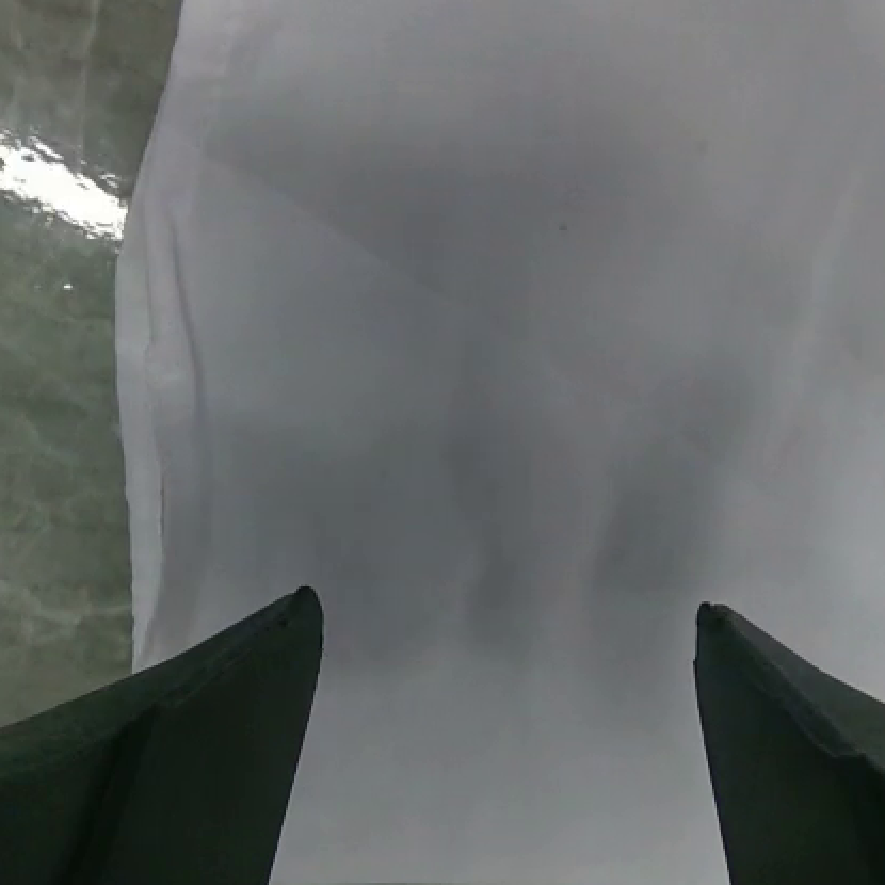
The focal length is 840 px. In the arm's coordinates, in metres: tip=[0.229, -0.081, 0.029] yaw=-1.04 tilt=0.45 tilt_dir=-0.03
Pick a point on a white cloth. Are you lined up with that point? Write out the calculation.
White cloth: pixel (553, 325)
Spot straight below the gripper: (482, 551)
Gap right in the picture ≈ 0.013 m
Gap up in the picture ≈ 0.046 m
Picture right, in the arm's axes = (cos(yaw), sin(yaw)) = (cos(-1.04), sin(-1.04)) = (0.506, -0.862)
Picture up, in the arm's axes = (-sin(yaw), cos(yaw)) = (0.862, 0.506)
Move = gap right × picture right + gap up × picture up = 0.013 × (0.506, -0.862) + 0.046 × (0.862, 0.506) = (0.046, 0.012) m
Target = tip + move = (0.229, -0.081) + (0.046, 0.012) = (0.275, -0.069) m
Distance to move = √(0.046² + 0.012²) = 0.048 m
Lined up (within 0.02 m)? 0.048 ≥ 0.02, so no
